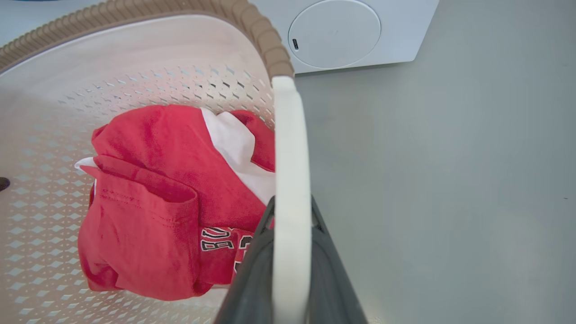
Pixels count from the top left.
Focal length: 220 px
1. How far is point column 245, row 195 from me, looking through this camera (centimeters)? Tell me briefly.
Estimated at 18.6 cm.
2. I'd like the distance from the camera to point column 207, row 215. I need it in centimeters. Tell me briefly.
The depth is 19.6 cm.
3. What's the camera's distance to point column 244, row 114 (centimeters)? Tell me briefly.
Close to 20.0 cm.
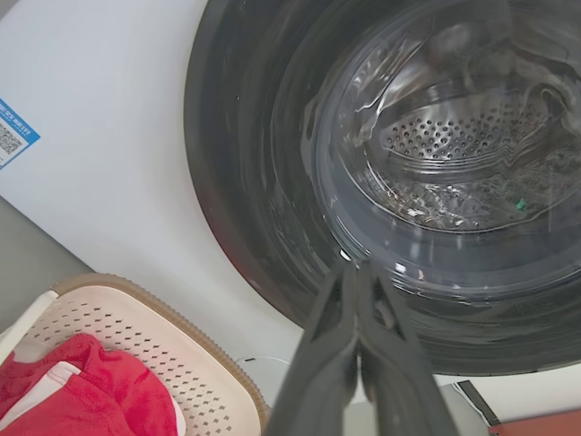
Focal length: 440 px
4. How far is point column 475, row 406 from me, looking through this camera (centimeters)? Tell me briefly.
Estimated at 121.4 cm.
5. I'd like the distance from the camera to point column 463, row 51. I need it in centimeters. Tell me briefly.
The depth is 31.8 cm.
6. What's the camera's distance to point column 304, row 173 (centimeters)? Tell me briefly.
Close to 38.9 cm.
